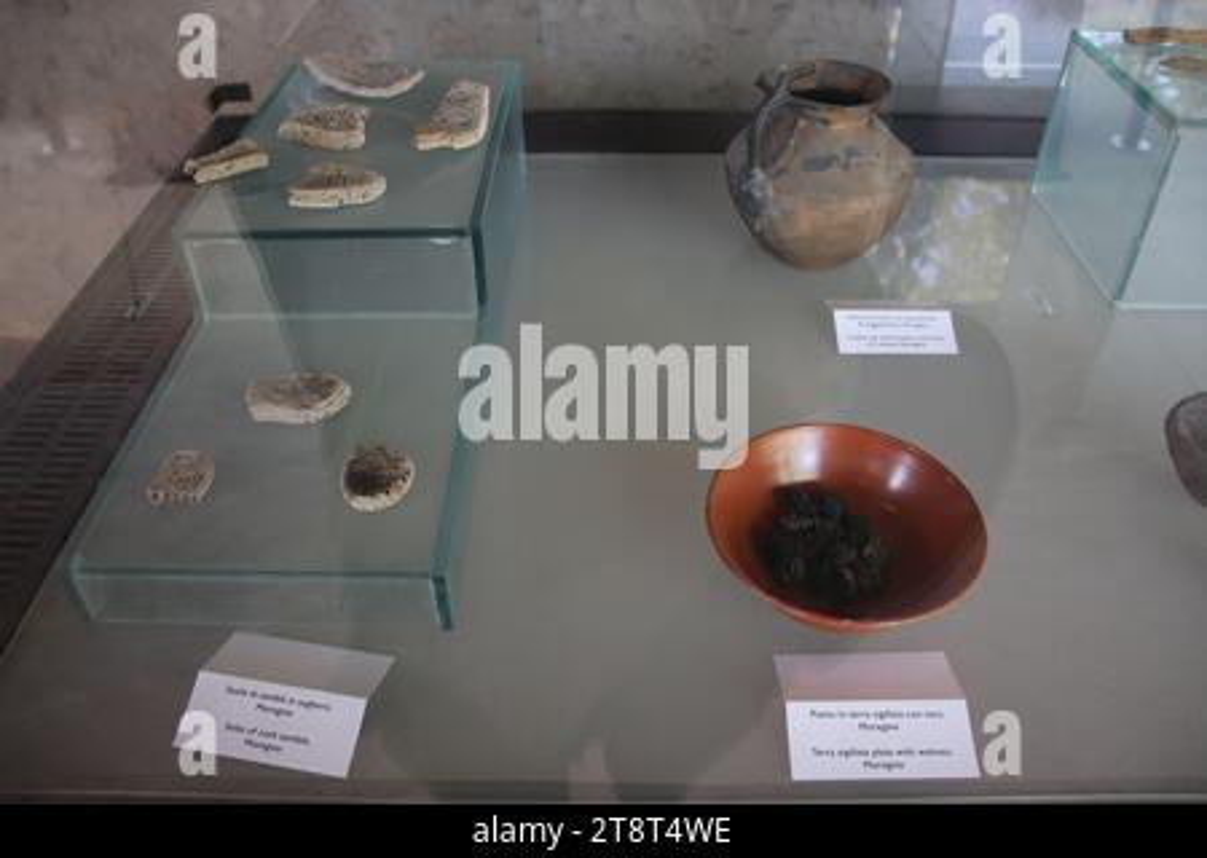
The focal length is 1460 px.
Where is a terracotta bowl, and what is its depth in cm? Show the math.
Position in the image: (867, 492)
Edges: (714, 478), (983, 556)
Size in pixels = √((983 - 714)² + (556 - 478)²) = 280 px
Real size ≈ 17.2 cm
Distance = focal length × real size / size in pixels = 1460 × 17.2 / 280 = 89.7 cm
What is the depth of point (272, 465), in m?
0.954
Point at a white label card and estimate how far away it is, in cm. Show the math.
Position in the image: (285, 703)
Edges: (189, 703), (371, 695)
Size in pixels = √((371 - 189)² + (703 - 695)²) = 182 px
Real size ≈ 10.6 cm
Distance = focal length × real size / size in pixels = 1460 × 10.6 / 182 = 85.0 cm
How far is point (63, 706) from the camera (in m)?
0.850
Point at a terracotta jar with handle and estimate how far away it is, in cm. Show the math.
Position in the image: (819, 164)
Edges: (811, 266), (827, 60)
Size in pixels = √((827 - 811)² + (266 - 60)²) = 207 px
Real size ≈ 15.1 cm
Distance = focal length × real size / size in pixels = 1460 × 15.1 / 207 = 106.5 cm
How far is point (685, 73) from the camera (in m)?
1.312
